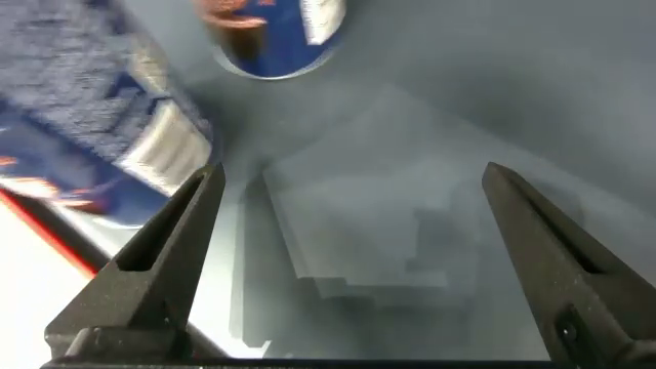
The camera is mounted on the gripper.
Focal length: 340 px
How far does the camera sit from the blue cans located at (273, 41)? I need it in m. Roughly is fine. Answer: 0.14 m.
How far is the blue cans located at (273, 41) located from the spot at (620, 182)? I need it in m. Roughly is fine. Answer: 0.16 m.
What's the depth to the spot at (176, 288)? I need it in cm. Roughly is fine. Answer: 8 cm.
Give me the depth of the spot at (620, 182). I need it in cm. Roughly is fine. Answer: 14 cm.
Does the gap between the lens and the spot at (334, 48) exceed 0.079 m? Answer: Yes.
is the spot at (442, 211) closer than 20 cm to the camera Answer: Yes.
